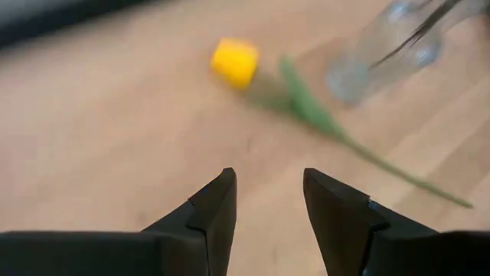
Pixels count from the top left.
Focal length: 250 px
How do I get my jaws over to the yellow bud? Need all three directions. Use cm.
2.1 centimetres to the left, 4.5 centimetres up and 13.8 centimetres forward
